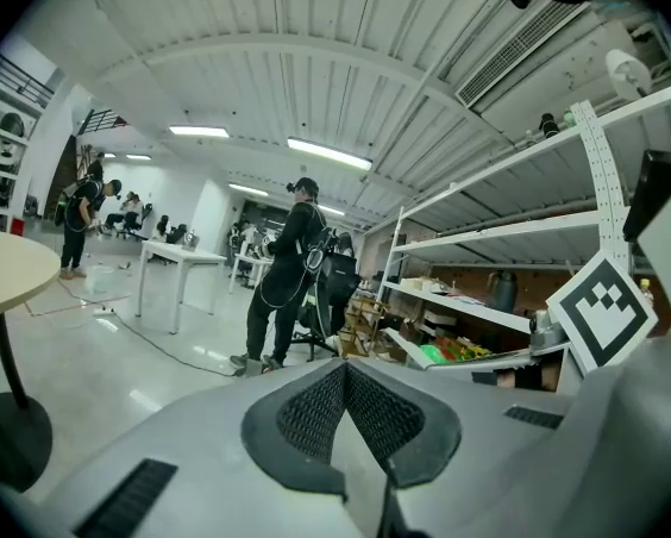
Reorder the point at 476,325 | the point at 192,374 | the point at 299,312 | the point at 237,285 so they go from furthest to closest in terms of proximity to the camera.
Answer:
1. the point at 237,285
2. the point at 299,312
3. the point at 476,325
4. the point at 192,374

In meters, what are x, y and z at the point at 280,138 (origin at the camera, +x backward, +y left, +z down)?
(-2.635, 0.957, -2.215)

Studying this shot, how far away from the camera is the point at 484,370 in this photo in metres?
0.10

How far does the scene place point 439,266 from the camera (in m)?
2.04

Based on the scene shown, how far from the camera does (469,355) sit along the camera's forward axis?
3.080 ft

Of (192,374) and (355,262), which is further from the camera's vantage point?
(355,262)

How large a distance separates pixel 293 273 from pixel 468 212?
1.61 metres

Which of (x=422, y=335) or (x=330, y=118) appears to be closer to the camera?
(x=422, y=335)

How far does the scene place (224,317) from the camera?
2.11 m

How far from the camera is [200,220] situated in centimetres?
407.7

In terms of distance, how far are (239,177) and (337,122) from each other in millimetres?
3769

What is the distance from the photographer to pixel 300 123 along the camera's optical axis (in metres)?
2.18

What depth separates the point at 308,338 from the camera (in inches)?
76.83

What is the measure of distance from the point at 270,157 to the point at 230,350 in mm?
3650

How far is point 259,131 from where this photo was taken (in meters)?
2.51

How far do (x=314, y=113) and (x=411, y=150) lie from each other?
1.41 meters

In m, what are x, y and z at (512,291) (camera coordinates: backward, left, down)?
(-0.684, -0.896, 0.111)

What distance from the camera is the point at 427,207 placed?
1.60 meters

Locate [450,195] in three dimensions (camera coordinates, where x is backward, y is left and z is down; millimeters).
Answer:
(-1243, -918, -596)

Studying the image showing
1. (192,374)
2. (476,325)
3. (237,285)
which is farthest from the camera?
(237,285)

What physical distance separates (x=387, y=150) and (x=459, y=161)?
1.04 metres

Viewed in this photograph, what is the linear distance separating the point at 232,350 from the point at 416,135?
3.17 metres

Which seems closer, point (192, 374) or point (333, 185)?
point (192, 374)
